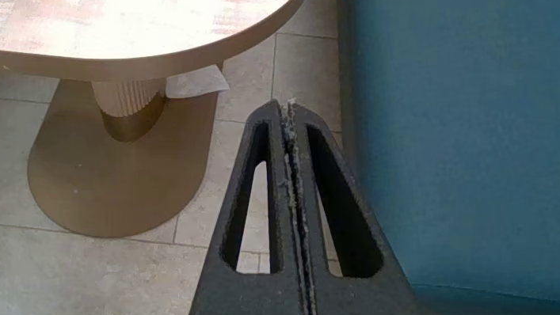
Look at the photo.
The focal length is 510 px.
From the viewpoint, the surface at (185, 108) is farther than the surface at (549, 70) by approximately 40 cm.
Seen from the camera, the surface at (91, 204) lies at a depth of 98 cm.
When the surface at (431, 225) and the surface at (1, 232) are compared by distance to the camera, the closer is the surface at (431, 225).
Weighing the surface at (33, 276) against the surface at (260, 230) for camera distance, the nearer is the surface at (33, 276).
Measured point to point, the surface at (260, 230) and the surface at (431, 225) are 58 cm apart.
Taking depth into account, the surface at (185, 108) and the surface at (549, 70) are 70 cm apart.
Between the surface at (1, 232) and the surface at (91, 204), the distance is 17 cm.
